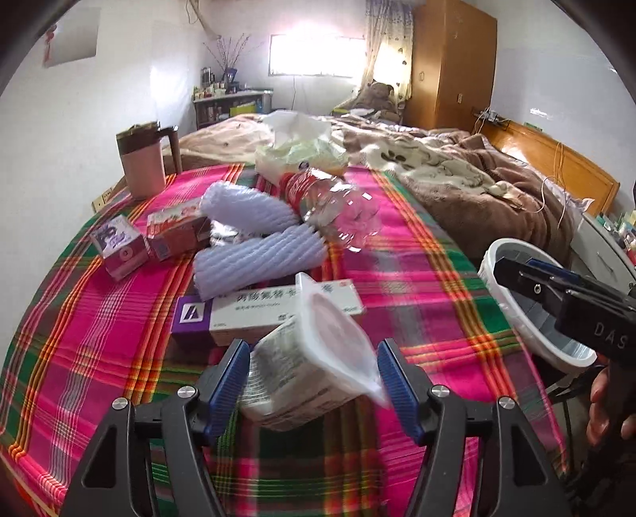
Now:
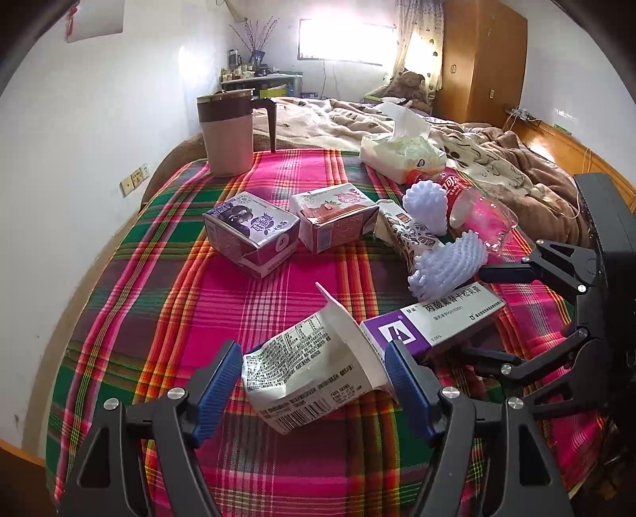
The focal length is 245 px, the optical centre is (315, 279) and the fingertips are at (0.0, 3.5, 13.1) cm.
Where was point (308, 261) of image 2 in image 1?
[153, 267]
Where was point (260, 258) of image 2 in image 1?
[108, 266]
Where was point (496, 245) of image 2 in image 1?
[347, 239]
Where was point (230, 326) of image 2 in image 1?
[91, 315]
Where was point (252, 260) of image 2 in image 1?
[107, 268]
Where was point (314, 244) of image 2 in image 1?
[155, 253]
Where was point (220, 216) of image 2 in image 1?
[97, 236]
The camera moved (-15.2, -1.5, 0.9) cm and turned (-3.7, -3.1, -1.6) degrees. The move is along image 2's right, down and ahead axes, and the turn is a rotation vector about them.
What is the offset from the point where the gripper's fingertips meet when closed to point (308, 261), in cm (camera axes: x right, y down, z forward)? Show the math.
In image 1: (153, 267)
Lens distortion: too large to triangulate
Estimated depth ≈ 21.3 cm
Right of the camera = (x - centre x) × depth / focal length = (308 - 315) × 21.3 / 245 = -0.6 cm
Down from the camera = (y - centre y) × depth / focal length = (261 - 279) × 21.3 / 245 = -1.6 cm
From the fingertips = (right, down, depth) - fingertips = (-0.6, -1.6, 21.3) - (0.0, 3.5, 13.1) = (-0.6, -5.1, 8.2) cm
If I closed now, would that point be between the fingertips? no
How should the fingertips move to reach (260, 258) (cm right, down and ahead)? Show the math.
In image 1: (108, 266)
Lens distortion: too large to triangulate
Estimated depth ≈ 17.7 cm
Right of the camera ≈ -4.1 cm
Down from the camera ≈ -1.6 cm
From the fingertips = (right, down, depth) - fingertips = (-4.1, -1.6, 17.7) - (0.0, 3.5, 13.1) = (-4.1, -5.1, 4.6) cm
If I closed now, would that point be between the fingertips? no
